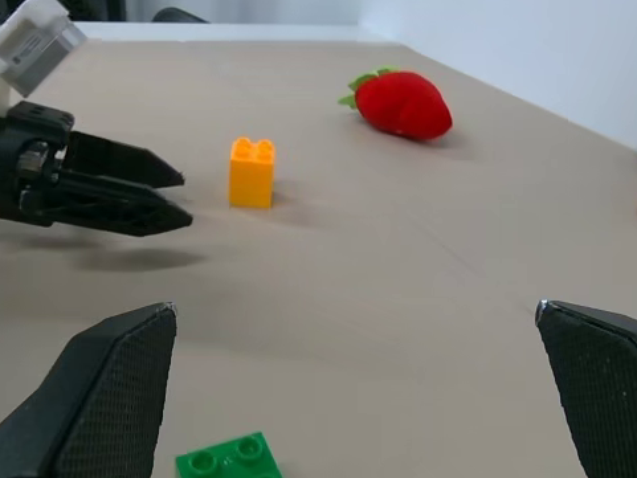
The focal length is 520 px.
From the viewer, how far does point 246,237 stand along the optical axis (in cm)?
33.9

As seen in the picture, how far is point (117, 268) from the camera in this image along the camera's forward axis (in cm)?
29.4

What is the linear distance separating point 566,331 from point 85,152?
299 millimetres

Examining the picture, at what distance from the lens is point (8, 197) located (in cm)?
26.3

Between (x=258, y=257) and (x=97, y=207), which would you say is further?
(x=258, y=257)

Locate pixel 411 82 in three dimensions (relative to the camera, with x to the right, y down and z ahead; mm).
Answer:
(90, -151, 518)

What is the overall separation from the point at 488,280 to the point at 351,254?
0.089 meters

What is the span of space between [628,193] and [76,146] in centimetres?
47.6

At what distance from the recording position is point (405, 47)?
34.33 inches

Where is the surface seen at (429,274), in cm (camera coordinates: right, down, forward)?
(7.1, 2.3, 33.5)

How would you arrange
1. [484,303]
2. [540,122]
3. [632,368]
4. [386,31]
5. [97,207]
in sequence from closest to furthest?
1. [632,368]
2. [97,207]
3. [484,303]
4. [540,122]
5. [386,31]

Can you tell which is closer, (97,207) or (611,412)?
(611,412)

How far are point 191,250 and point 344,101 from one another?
0.288m

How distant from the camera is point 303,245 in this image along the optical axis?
1.120ft

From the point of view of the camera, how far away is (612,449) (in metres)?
0.077

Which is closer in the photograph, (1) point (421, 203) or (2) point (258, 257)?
(2) point (258, 257)

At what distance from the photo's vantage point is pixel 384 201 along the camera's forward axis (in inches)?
16.09

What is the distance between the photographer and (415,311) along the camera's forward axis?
30.0cm

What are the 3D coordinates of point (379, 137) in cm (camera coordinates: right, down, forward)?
(6.0, -9.9, 52.3)

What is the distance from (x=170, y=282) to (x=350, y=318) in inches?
4.01

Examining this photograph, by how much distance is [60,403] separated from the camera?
6.1 cm

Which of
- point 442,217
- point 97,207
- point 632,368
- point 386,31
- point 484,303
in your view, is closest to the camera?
point 632,368

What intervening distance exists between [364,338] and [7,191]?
0.644 ft
